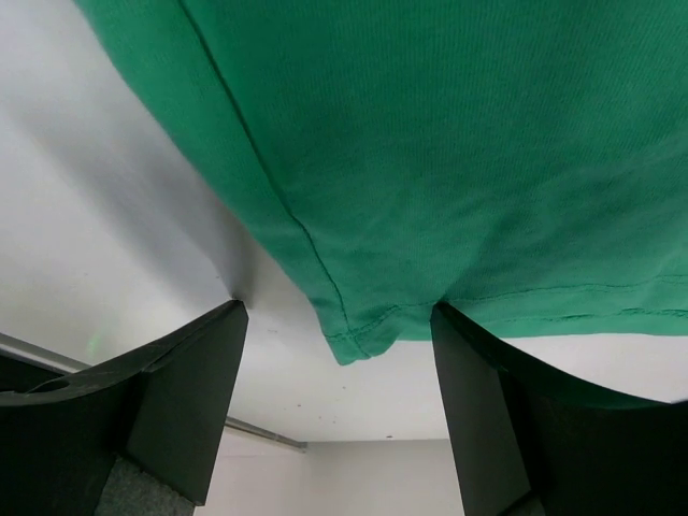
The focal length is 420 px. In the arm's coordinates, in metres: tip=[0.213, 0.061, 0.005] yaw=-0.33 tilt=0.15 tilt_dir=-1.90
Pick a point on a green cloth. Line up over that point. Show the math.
Green cloth: at (481, 156)
Where the gripper would land: (337, 309)
Error right in the picture ≈ 0.031 m
Error up in the picture ≈ 0.077 m
Picture right, in the arm's axes = (cos(yaw), sin(yaw)) = (cos(-0.33), sin(-0.33)) = (0.946, -0.324)
Picture up, in the arm's axes = (-sin(yaw), cos(yaw)) = (0.324, 0.946)
Move = error right · picture right + error up · picture up = 0.031 · (0.946, -0.324) + 0.077 · (0.324, 0.946) = (0.054, 0.063) m
Goal = tip + move = (0.213, 0.061) + (0.054, 0.063) = (0.267, 0.124) m
Length of the move = √(0.054² + 0.063²) = 0.083 m
Lined up before moving (within 0.02 m)? 0.083 ≥ 0.02, so no
